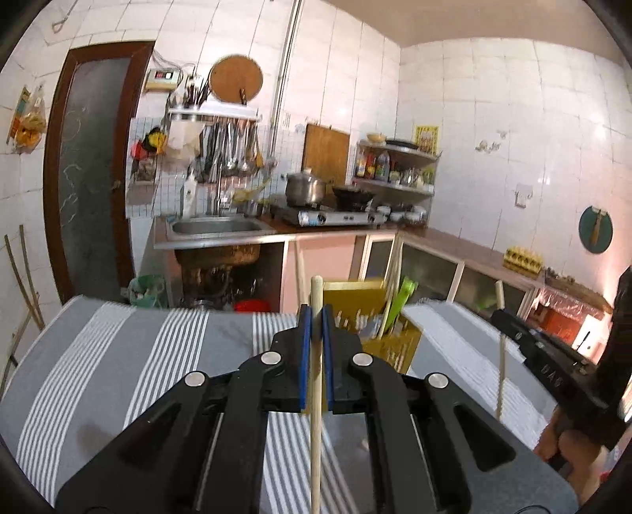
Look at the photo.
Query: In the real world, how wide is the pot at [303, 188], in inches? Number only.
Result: 9.6
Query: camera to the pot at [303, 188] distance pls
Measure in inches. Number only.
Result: 53.4
